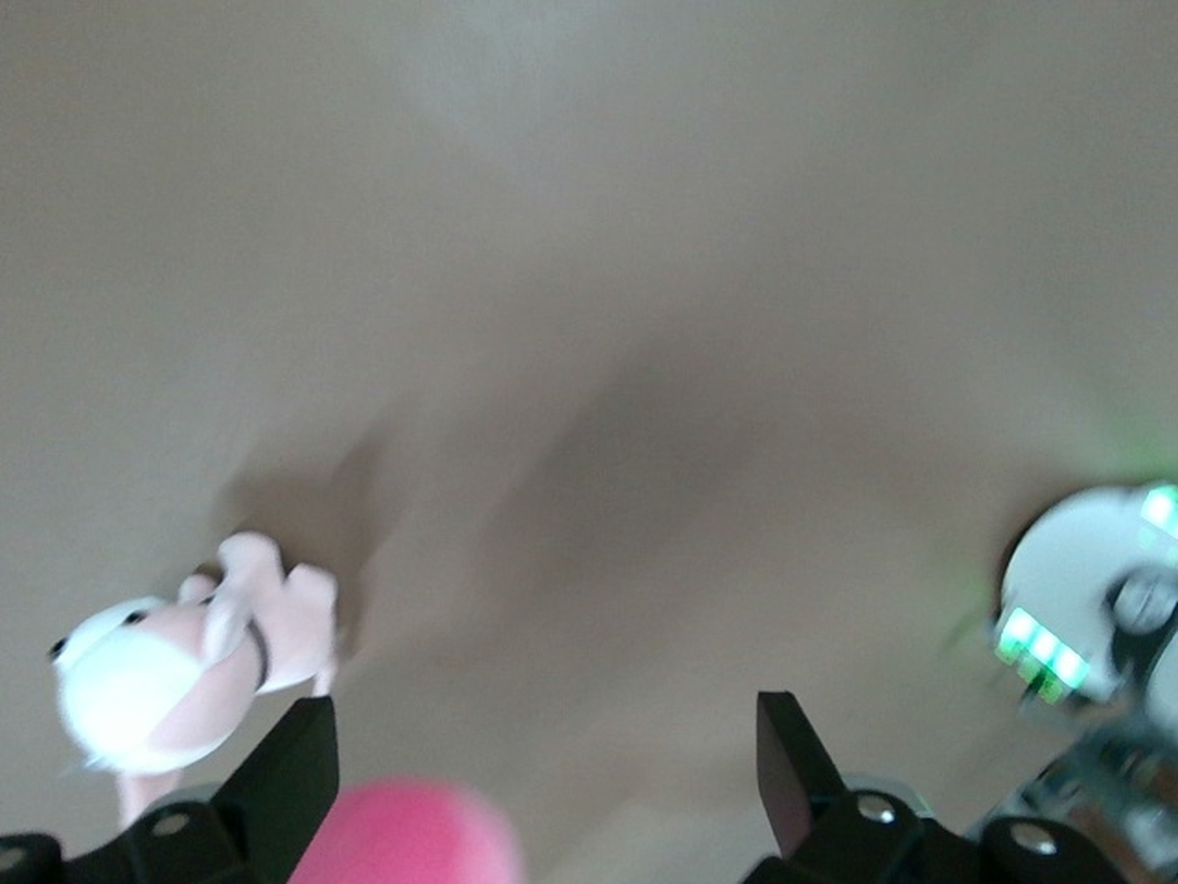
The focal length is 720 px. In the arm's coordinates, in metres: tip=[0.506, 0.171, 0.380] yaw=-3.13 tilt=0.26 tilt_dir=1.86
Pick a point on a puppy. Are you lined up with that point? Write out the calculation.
Puppy: pixel (164, 674)
Spot straight below the gripper: (534, 341)
Gap right in the picture: about -0.225 m
Gap up in the picture: about -0.158 m
Picture right, in the arm's axes = (cos(yaw), sin(yaw)) = (cos(-3.13), sin(-3.13)) = (-1.000, -0.012)
Picture up, in the arm's axes = (-sin(yaw), cos(yaw)) = (0.012, -1.000)
Move = gap right * picture right + gap up * picture up = -0.225 * (-1.000, -0.012) + (-0.158) * (0.012, -1.000) = (0.223, 0.161) m
Target = tip + move = (0.506, 0.171) + (0.223, 0.161) = (0.729, 0.332) m
Length of the move = sqrt(0.223^2 + 0.161^2) = 0.275 m
Lined up (within 0.02 m)? 0.275 >= 0.02, so no
